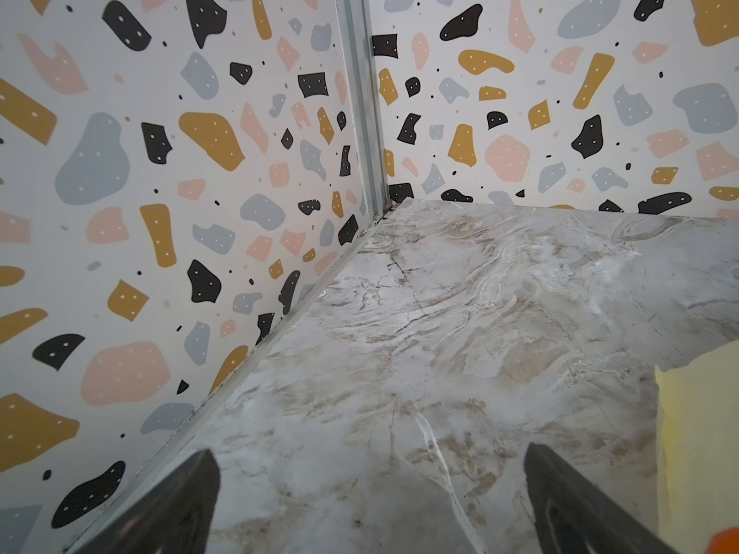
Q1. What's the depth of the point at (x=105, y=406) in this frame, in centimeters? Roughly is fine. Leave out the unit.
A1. 24

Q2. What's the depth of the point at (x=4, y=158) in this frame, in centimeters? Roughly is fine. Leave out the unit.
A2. 19

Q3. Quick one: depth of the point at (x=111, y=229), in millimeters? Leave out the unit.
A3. 237

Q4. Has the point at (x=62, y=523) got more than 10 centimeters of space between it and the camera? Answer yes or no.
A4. yes

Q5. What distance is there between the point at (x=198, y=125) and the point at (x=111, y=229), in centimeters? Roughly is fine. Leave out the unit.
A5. 11

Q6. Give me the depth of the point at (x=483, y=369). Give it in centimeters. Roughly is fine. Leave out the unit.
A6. 24

